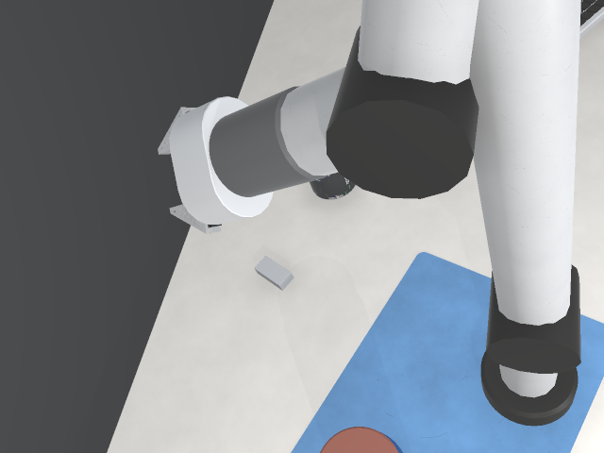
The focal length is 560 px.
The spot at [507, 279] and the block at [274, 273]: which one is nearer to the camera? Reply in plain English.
It looks like the spot at [507, 279] is nearer.

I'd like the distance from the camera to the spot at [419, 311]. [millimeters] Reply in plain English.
Close to 707 mm.

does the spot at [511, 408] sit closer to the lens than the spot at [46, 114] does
Yes.

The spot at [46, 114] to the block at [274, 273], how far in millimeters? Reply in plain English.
406 mm or so.

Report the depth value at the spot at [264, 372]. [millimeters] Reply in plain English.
Roughly 722 mm.

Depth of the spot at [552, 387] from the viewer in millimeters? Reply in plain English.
Looks like 577 mm.

